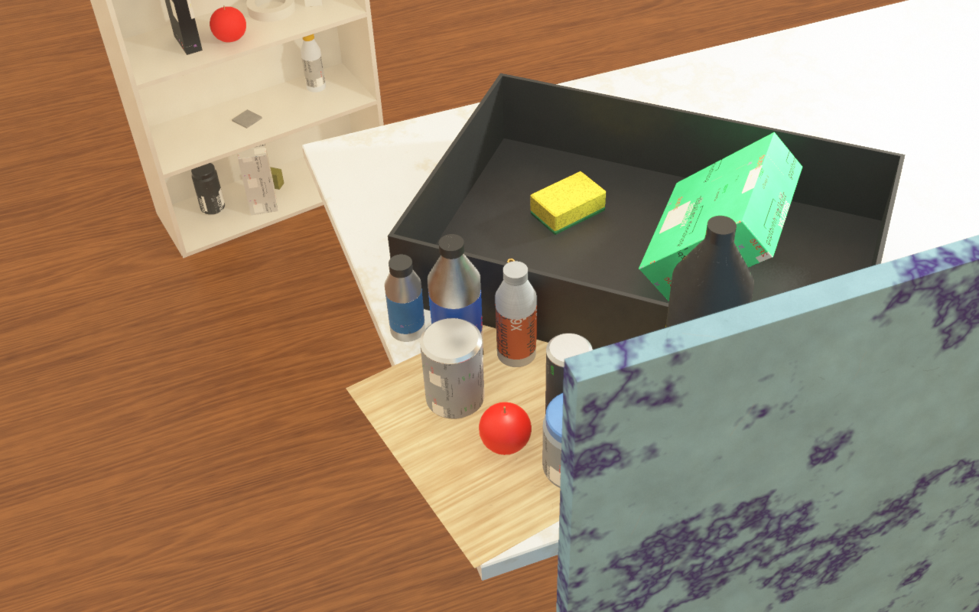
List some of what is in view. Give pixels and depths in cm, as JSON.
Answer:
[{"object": "bottle", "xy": [515, 317], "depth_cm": 136.6}, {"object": "can", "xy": [453, 368], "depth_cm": 130.2}]

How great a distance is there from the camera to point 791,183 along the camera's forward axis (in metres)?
1.48

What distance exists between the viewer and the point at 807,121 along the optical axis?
70.51 inches

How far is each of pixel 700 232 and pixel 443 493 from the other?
0.47 m

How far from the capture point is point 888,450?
0.85 m

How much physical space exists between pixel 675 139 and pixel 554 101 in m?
0.19

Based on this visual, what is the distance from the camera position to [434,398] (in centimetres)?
135.4

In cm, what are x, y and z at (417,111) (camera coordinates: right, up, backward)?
(-21.1, 57.5, -328.0)

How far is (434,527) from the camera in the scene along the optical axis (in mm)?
2252

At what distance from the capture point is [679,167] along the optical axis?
66.28 inches

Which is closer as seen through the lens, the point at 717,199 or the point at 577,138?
the point at 717,199

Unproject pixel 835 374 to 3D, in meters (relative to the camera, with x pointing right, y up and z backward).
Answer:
(0.234, -0.046, -0.749)

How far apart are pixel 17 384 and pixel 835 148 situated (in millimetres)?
1906

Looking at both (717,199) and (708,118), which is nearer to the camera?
(717,199)

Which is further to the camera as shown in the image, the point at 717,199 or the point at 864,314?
the point at 717,199

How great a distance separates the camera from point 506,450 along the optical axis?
130.3 centimetres

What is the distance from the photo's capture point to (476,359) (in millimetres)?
1316

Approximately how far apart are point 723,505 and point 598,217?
0.86 m
